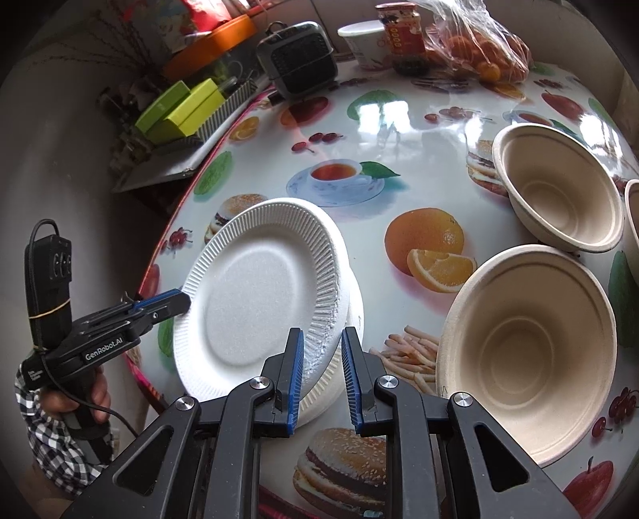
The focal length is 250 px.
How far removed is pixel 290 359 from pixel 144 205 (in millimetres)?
1192

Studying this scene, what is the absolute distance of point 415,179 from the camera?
0.683 ft

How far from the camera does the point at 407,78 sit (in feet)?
0.935

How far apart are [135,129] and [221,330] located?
3.039ft

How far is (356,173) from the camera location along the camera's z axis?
23.7 centimetres

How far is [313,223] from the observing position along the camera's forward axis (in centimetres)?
16.0

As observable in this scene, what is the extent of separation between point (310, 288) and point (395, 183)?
0.444ft

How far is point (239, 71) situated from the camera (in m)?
0.484

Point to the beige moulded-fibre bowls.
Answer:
[527,343]

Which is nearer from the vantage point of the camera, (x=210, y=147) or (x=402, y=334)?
(x=402, y=334)

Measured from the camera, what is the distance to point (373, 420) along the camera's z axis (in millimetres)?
65

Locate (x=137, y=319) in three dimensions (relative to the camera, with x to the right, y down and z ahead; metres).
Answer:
(-0.139, 0.037, 0.149)

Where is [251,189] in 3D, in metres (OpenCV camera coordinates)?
(-0.086, -0.105, 0.294)

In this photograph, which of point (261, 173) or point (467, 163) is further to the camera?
point (261, 173)

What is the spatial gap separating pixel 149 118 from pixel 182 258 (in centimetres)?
39.7

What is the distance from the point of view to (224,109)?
0.450m

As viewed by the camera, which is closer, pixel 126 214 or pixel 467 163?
pixel 467 163

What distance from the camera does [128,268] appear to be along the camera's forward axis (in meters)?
0.883
